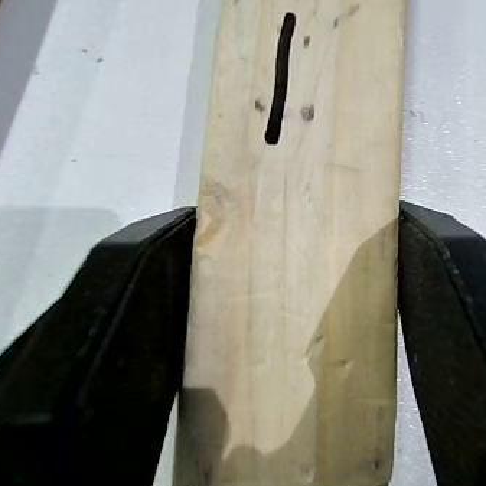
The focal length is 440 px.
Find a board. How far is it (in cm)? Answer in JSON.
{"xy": [287, 397], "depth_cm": 8.1}
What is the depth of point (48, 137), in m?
0.117
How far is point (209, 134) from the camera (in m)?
0.092
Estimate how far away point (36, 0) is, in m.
0.126
